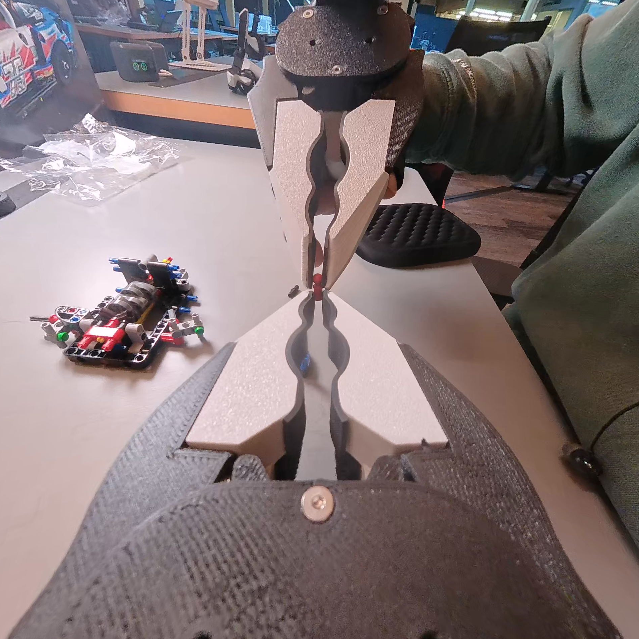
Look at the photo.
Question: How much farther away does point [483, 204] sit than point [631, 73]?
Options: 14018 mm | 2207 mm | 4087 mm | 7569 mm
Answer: 2207 mm

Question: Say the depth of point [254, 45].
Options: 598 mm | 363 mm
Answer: 598 mm

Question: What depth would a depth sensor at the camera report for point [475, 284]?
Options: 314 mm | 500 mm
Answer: 314 mm

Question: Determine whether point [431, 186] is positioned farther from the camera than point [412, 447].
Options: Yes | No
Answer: Yes

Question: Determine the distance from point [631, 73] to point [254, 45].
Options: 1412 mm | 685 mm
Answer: 685 mm

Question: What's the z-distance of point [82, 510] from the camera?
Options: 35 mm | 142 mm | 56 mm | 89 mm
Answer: 142 mm

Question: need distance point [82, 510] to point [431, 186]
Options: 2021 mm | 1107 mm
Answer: 1107 mm

